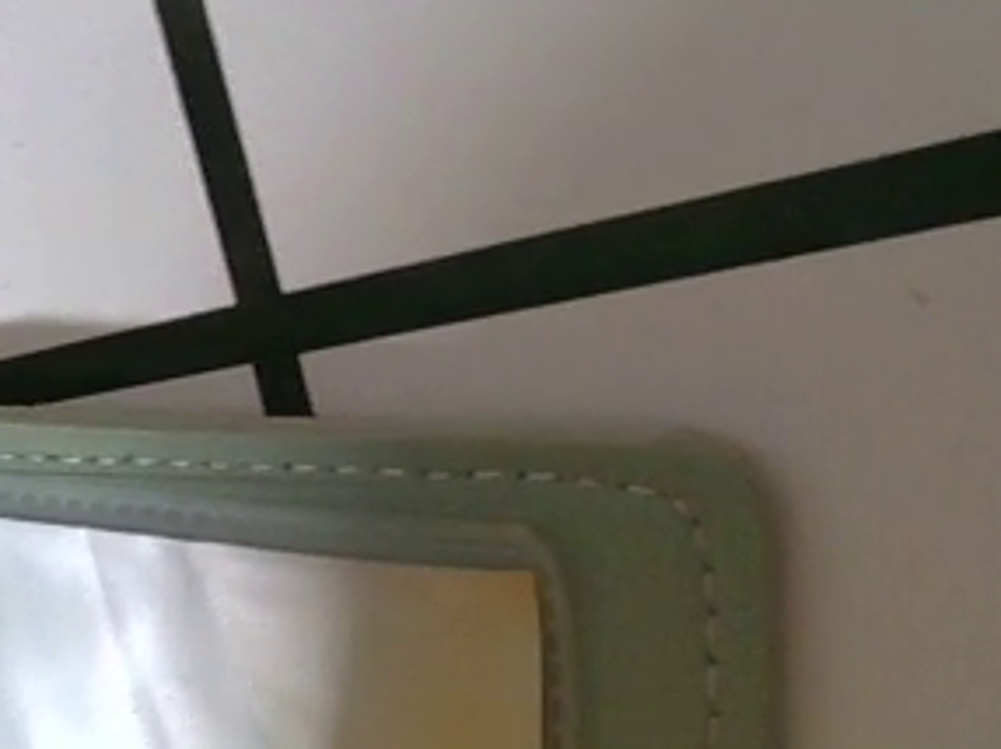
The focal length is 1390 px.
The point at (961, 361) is 0 inches above the floor.
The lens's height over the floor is 3 inches.
